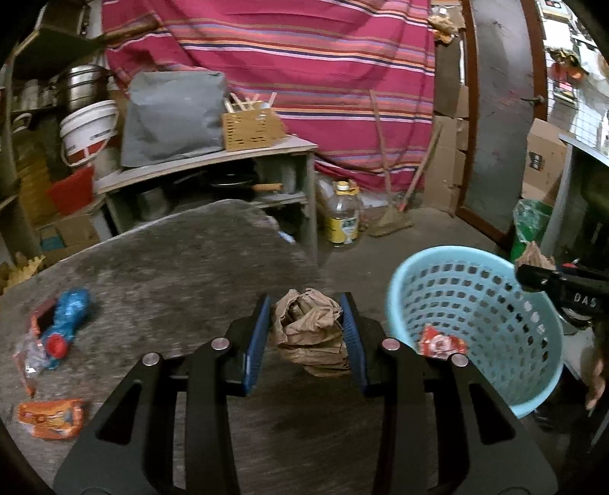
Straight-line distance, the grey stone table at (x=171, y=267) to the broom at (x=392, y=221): 1.26 meters.
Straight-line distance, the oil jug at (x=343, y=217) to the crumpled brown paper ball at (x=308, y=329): 1.02 meters.
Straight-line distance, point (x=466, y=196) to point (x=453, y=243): 0.43 meters.
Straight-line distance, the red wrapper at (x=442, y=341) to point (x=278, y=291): 0.29 meters.
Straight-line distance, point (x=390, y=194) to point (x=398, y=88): 0.66 meters.
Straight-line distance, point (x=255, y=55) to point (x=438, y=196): 1.48 meters.
